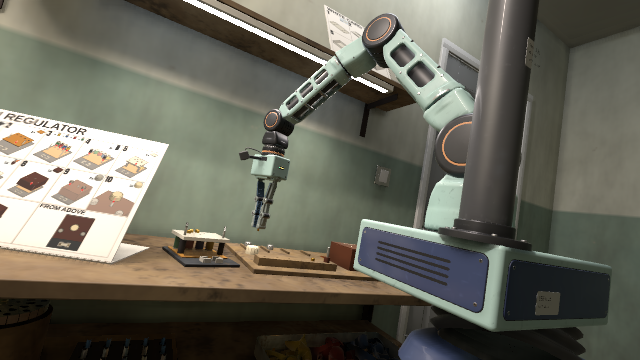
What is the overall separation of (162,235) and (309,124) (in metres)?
0.66

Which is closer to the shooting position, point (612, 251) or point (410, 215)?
point (410, 215)

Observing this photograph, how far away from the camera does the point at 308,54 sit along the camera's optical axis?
945 mm

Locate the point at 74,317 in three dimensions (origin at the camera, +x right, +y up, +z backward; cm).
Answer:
(-69.5, -38.9, -83.5)

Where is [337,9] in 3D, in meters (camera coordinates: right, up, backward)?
(0.074, 0.725, -1.255)

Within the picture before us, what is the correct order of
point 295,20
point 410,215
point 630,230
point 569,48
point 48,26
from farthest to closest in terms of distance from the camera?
point 569,48 → point 630,230 → point 410,215 → point 295,20 → point 48,26

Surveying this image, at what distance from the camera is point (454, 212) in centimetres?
44.2

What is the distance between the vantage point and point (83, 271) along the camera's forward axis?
19.59 inches

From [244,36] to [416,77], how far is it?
2.071 feet

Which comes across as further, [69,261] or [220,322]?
[220,322]

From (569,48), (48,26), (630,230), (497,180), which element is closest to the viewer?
(497,180)

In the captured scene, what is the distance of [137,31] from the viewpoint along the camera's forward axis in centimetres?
90.8

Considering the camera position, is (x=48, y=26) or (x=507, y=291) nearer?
(x=507, y=291)

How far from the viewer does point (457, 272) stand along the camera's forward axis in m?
0.31

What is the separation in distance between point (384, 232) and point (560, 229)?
2.31 meters

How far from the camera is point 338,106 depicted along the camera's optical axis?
1.26m

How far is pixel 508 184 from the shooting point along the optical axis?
1.000 ft

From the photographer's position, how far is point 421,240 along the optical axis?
0.35m

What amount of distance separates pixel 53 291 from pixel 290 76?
95.5cm

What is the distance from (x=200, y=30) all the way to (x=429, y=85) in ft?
2.62

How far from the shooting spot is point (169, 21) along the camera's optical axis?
37.40 inches

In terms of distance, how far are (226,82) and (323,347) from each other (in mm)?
938

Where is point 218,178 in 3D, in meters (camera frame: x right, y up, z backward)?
(-0.352, 0.005, -1.022)
